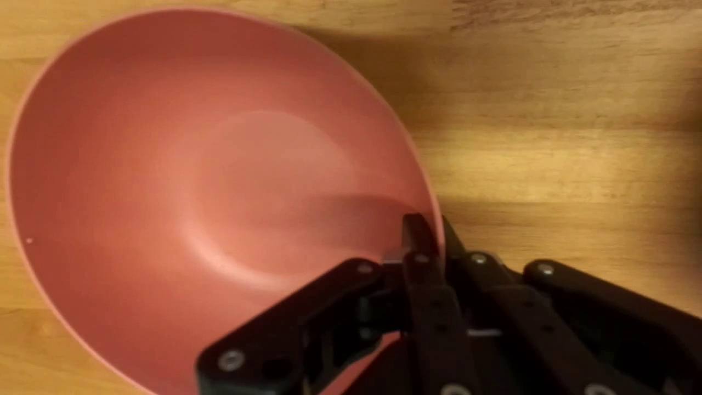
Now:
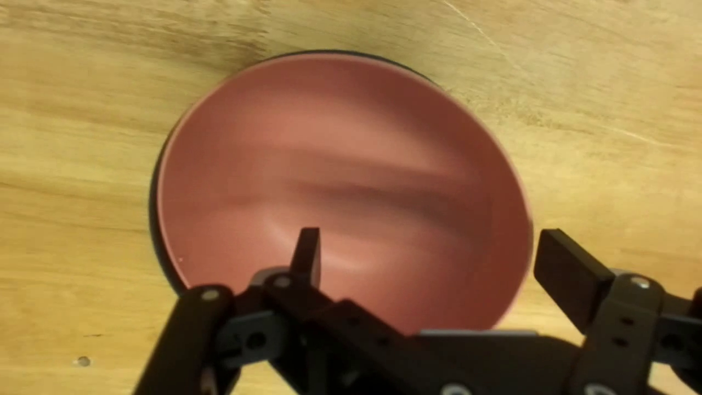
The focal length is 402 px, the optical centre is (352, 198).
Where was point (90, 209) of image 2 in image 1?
[511, 237]
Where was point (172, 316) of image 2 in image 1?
on the gripper
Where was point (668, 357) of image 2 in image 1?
on the gripper
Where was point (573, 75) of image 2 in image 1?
out of view
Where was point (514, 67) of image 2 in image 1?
out of view
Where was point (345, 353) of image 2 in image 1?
on the gripper
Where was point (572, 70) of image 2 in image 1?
out of view
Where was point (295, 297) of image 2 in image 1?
on the gripper
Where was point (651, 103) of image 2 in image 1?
out of view
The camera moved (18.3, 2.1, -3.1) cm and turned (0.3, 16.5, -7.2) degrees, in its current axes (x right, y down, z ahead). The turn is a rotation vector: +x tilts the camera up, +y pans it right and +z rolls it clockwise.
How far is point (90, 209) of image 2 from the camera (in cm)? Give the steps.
Same point in image 1: (511, 237)
Lens distortion: small
Without the rotation = (511, 237) rotated by (-0.3, -16.5, 7.2) degrees = (382, 248)
Shift in x = 382 - 90 = 292 px
Pixels from centre = 382 - 352 = 30 px
Depth = (focal length × move right - pixels from centre × move ahead) / shift = (402 × 18.3 - 30 × (-3.1)) / 292 = (7356.6 - (-93)) / 292 = 7449.6 / 292 = 25.5 cm
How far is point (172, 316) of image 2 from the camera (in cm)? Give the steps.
Same point in image 1: it moves with the camera, so can't triangulate
Depth ≈ 9.9 cm
